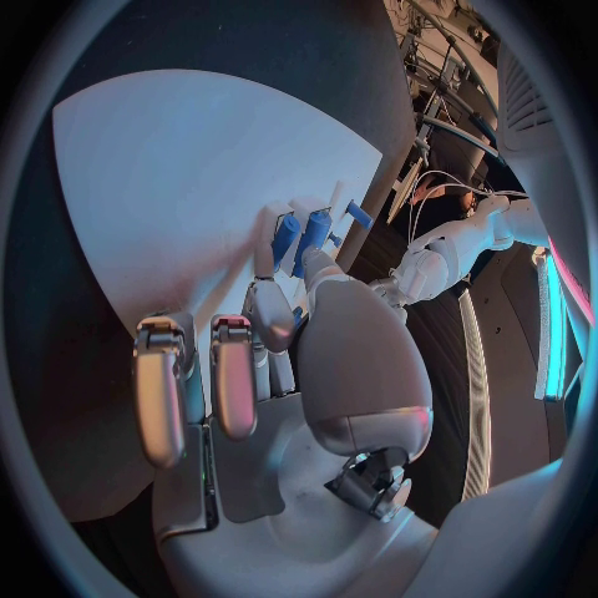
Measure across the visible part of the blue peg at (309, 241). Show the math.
Actual span ≈ 2.1 cm
Endpoints: (300, 238), (321, 246)
Span in the image = √((321 - 300)² + (246 - 238)²) = 22 px
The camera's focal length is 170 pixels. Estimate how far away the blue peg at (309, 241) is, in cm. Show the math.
Distance = focal length × actual span / span in the image = 170 × 2.1 / 22 = 16.2 cm
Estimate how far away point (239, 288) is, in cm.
15.3
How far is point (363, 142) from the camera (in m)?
0.176
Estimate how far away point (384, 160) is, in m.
0.289
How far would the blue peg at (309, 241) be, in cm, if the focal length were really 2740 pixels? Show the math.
Distance = focal length × actual span / span in the image = 2740 × 2.1 / 22 = 261.5 cm
